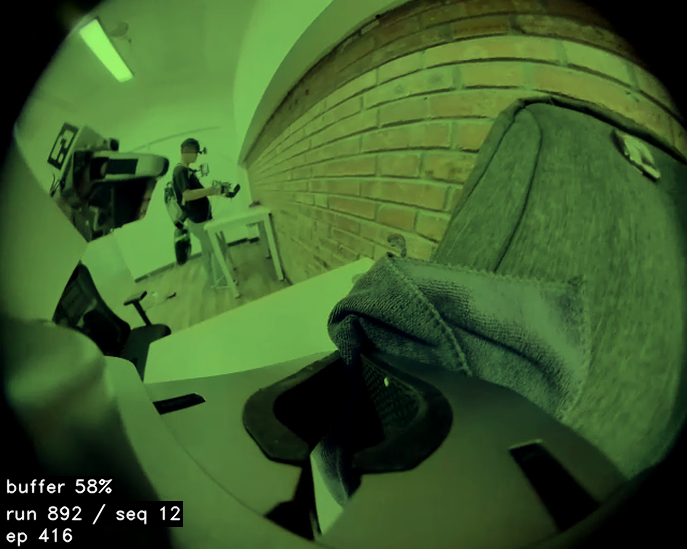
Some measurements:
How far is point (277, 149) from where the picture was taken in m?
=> The camera is 0.830 m from point (277, 149).
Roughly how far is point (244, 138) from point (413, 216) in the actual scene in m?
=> ~1.635 m
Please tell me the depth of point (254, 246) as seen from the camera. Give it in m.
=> Somewhere near 2.630 m.
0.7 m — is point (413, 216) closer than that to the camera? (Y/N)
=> Y
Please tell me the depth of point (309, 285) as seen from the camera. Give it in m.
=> Somewhere near 0.380 m.
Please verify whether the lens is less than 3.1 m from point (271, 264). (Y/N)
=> Y
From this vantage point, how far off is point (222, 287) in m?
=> Depth: 1.640 m.
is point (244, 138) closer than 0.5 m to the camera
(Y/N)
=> N
